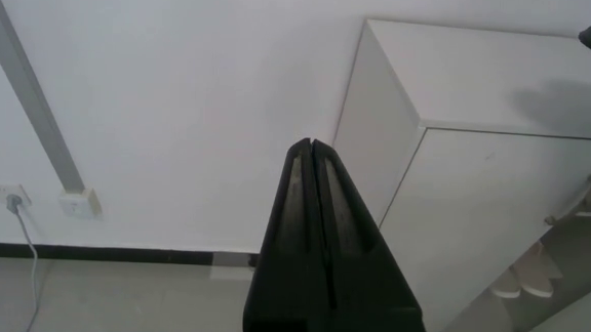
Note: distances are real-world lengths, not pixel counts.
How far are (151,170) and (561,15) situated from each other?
0.93 m

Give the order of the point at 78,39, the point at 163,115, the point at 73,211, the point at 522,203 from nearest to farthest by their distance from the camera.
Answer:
the point at 522,203 < the point at 78,39 < the point at 163,115 < the point at 73,211

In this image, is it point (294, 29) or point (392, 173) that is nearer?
point (392, 173)

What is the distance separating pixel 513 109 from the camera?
413 millimetres

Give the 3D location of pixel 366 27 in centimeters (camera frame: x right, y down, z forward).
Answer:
(12.3, -24.2, 58.3)

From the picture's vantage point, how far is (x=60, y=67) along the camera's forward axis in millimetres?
636

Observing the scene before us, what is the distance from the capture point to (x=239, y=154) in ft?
2.67

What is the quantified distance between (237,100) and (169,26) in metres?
0.19

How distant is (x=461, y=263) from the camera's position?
60.2 centimetres

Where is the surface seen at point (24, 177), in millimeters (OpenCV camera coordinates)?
(-709, 31, 838)

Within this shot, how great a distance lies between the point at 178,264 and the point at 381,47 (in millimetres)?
965

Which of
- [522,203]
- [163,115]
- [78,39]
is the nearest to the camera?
[522,203]

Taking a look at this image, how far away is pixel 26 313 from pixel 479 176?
1.25 m

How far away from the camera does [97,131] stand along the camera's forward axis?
745 mm

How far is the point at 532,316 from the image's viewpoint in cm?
89.5

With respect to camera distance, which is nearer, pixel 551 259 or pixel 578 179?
pixel 578 179

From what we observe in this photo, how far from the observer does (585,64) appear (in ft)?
1.82

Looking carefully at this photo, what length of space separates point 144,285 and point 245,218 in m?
0.42

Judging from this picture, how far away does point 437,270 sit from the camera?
0.61m

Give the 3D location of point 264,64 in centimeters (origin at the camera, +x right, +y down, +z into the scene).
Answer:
(-6.3, -20.1, 65.5)

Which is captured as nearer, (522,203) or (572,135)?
(572,135)

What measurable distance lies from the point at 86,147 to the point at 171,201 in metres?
0.26

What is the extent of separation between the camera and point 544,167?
0.43 m
